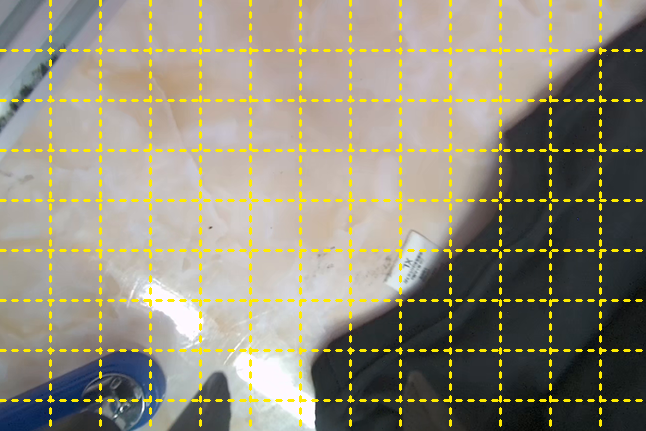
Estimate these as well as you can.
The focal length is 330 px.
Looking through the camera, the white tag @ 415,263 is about 17.8 cm away.
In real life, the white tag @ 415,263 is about 3.1 cm long.
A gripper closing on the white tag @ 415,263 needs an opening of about 2.0 cm.
